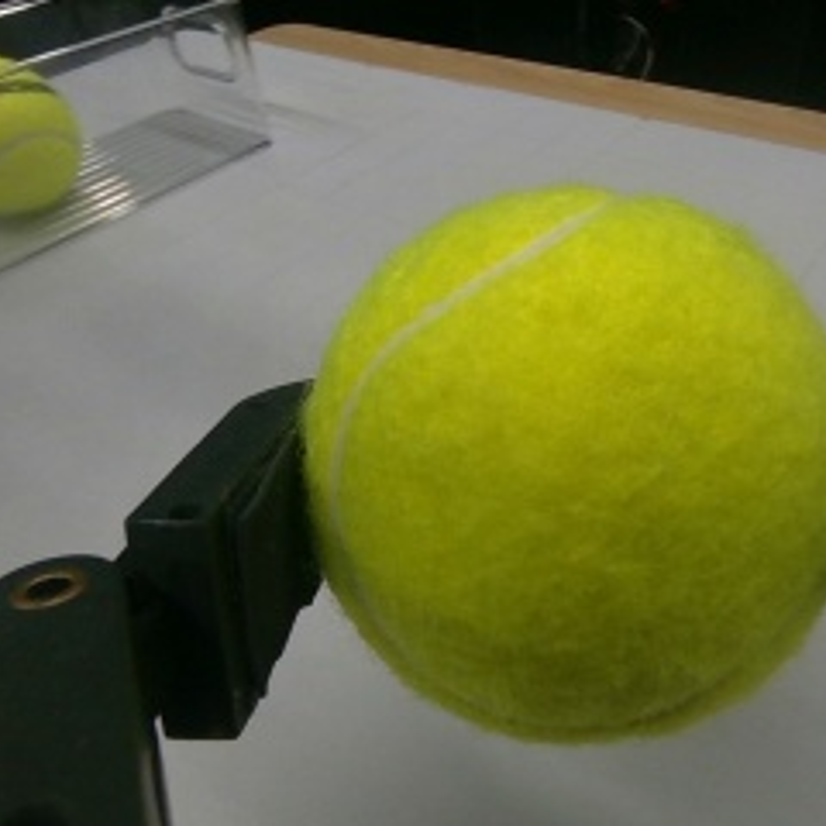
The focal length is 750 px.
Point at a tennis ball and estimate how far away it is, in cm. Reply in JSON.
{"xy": [583, 462], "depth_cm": 5.4}
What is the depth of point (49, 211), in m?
0.31
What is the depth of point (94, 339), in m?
0.27
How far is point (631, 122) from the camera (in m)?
0.39
